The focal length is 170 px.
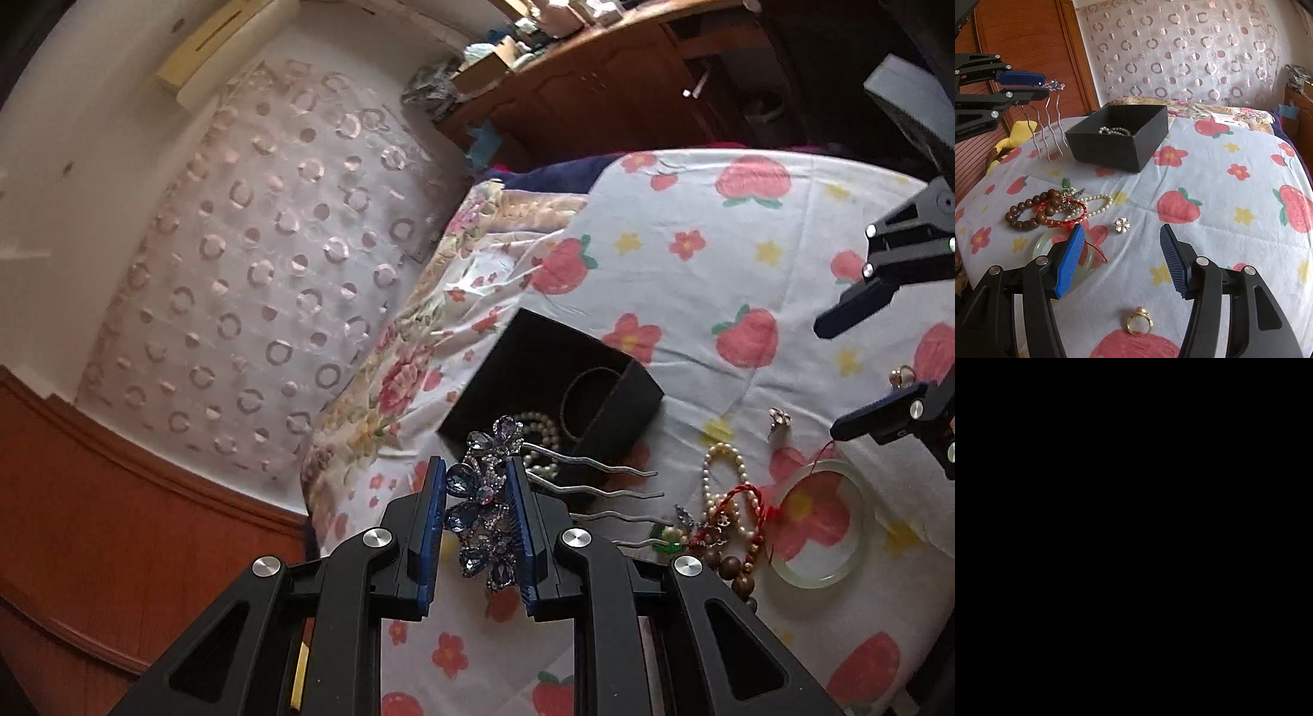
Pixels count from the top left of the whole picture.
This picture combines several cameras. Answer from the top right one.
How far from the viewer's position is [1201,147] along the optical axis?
261mm

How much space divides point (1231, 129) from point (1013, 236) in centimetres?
41.9

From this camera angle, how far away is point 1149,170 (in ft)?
0.769

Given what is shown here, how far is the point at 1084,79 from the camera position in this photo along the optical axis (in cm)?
122.2

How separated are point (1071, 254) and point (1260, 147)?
0.328 m

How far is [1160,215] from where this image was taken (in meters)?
0.175

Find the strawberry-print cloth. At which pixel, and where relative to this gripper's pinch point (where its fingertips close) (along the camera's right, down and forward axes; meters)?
(1219,176), offset (0.121, -0.046, 0.078)

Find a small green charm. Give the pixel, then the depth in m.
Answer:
(1066, 182), 0.232 m

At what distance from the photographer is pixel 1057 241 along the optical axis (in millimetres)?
165

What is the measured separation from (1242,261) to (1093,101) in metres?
2.477

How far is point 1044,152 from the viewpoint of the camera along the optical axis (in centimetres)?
34.7

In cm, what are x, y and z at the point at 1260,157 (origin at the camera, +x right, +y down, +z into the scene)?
(20.9, -3.8, 22.2)

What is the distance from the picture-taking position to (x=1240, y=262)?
4.65 inches

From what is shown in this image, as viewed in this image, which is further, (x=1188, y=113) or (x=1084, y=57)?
(x=1084, y=57)

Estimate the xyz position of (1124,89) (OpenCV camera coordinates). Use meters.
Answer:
(-0.113, -1.194, 2.034)

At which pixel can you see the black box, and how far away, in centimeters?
(1120, 148), 21.7 centimeters

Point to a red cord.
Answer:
(1067,217)

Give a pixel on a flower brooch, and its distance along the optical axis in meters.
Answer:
[1122, 225], 0.166 meters

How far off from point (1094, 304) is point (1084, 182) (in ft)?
0.541

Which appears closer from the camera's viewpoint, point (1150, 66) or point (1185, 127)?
point (1185, 127)

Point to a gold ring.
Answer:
(1139, 324)

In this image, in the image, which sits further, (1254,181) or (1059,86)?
(1254,181)

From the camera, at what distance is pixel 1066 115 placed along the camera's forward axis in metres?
1.138
